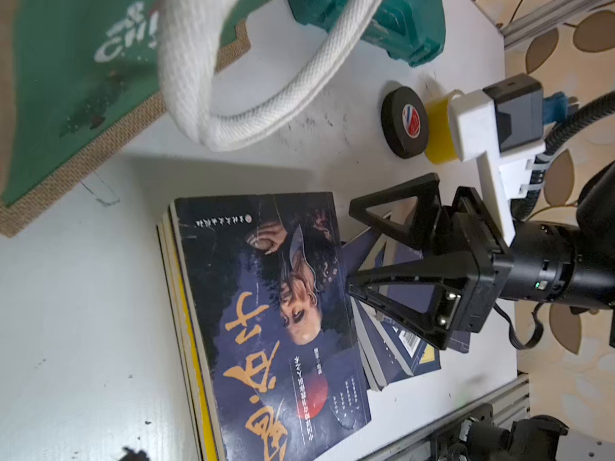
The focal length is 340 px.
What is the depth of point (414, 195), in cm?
30.3
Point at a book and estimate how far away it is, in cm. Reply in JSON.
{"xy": [260, 262], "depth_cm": 25.9}
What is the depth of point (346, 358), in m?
0.32
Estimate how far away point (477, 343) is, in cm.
61.1
